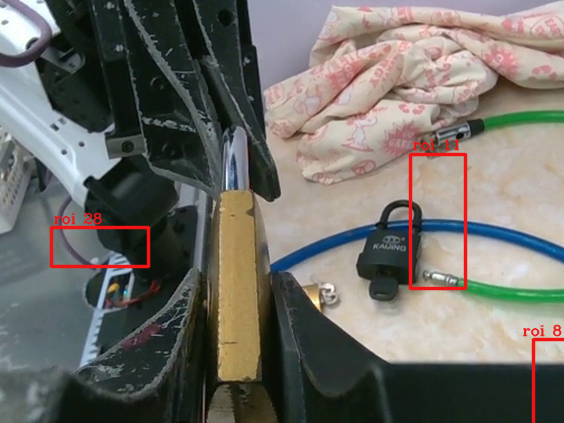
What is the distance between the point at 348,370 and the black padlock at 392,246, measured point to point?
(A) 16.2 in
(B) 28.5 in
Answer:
A
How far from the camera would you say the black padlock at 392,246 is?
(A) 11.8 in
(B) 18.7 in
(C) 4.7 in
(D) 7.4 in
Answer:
B
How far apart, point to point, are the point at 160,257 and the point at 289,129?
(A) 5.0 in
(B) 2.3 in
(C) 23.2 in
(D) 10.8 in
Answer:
D
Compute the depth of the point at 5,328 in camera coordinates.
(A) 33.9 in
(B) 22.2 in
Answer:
B
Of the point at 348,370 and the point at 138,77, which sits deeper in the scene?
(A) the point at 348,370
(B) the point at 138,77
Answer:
B
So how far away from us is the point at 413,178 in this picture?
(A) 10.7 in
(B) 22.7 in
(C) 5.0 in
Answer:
B
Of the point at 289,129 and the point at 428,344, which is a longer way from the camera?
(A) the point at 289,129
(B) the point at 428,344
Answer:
A
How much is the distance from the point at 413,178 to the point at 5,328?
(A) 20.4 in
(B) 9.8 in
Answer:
A
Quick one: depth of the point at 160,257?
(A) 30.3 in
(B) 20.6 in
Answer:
B
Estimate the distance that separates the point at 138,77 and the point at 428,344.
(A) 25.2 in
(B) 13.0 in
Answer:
B
